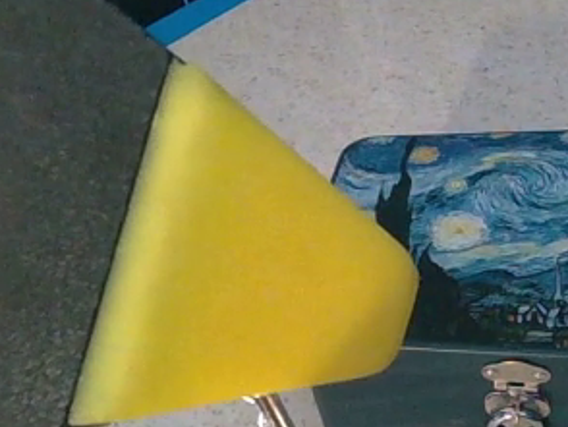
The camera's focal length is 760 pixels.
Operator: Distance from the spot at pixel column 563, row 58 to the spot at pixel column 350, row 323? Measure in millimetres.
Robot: The real-world distance between the spot at pixel column 350, row 323 and the spot at pixel column 563, row 58 is approximately 489mm.
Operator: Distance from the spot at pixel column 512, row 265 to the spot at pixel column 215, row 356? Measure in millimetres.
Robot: The real-world distance between the spot at pixel column 215, row 356 and the spot at pixel column 512, row 265 is approximately 220mm.
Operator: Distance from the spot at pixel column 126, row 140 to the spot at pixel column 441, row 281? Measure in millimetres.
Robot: The real-world distance between the spot at pixel column 441, row 281 and the spot at pixel column 126, row 140 is approximately 222mm.
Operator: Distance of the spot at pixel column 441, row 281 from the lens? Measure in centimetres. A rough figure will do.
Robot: Measured from the camera, the spot at pixel column 441, row 281 is 28cm away.
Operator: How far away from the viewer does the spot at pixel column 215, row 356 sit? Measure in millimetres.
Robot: The distance between the lens and the spot at pixel column 215, row 356 is 75mm.
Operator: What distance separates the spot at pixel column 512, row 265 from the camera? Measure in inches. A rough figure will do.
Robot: From the viewpoint of this photo, the spot at pixel column 512, row 265 is 11in away.
